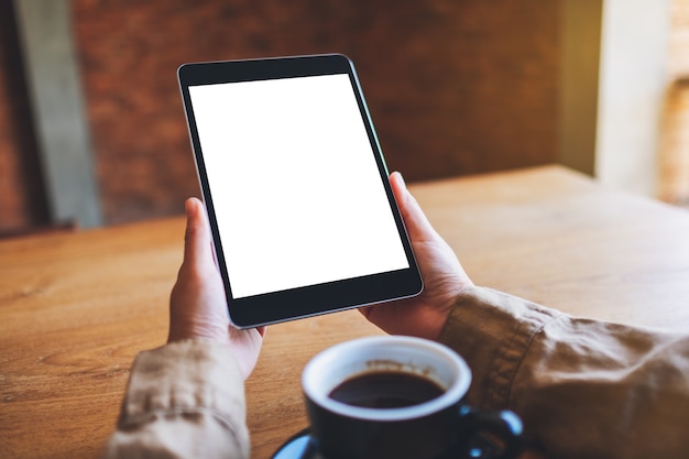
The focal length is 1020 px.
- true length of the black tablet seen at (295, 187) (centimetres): 19.3
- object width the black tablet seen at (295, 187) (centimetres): 13.2
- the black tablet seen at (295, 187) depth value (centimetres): 74.5
